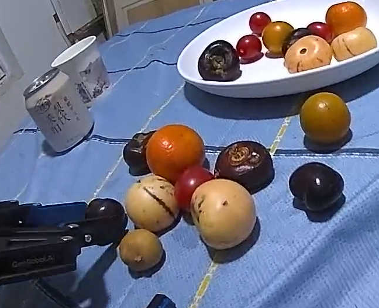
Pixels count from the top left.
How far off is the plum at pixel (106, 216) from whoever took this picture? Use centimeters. 26.4 centimeters
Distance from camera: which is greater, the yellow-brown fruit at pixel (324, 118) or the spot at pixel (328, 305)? The yellow-brown fruit at pixel (324, 118)
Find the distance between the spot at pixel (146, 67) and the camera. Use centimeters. 54.0 centimeters
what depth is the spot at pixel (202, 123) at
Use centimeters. 34.2 centimeters
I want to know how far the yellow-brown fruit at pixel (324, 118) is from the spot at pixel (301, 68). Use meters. 0.085 meters
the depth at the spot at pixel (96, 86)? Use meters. 0.503 meters
